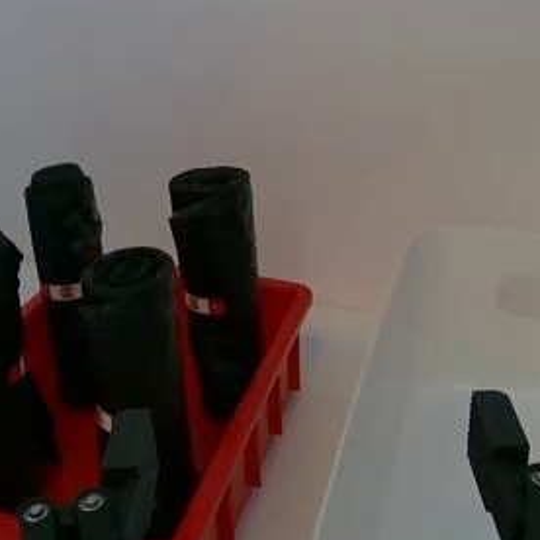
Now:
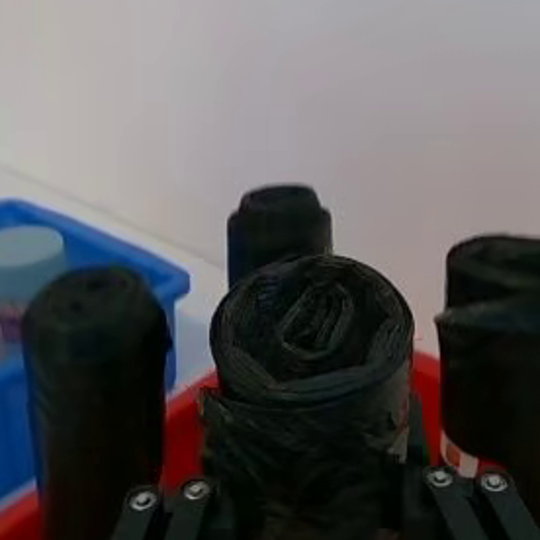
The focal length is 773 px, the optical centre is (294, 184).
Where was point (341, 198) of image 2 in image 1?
hidden
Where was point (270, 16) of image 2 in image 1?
[4, 50]
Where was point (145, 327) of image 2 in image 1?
[5, 254]
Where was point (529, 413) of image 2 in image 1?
[229, 262]
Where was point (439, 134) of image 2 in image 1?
[147, 120]
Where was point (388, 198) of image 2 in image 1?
[118, 172]
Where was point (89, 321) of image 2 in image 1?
out of view
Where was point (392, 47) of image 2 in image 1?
[104, 64]
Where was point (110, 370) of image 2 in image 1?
out of view
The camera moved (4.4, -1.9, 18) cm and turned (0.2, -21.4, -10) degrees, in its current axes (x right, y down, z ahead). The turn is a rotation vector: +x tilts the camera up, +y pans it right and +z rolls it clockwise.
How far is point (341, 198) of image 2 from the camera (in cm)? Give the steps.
In image 1: hidden, so can't triangulate
Estimated depth ~ 49.0 cm
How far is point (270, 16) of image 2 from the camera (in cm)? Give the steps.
In image 1: (4, 50)
Lens distortion: small
With the camera's turn undone = (4, 50) rotated by (-0.2, 21.4, 10) degrees = (329, 40)
Parallax in x = 329 - 270 = 59 px
Pixels from centre = 329 - 294 = 35 px
Depth = (focal length * move right - pixels from centre * move ahead) / parallax = (773 * 4.4 - 35 * 18) / 59 = (3401.2 - 630) / 59 = 2771.2 / 59 = 47.0 cm
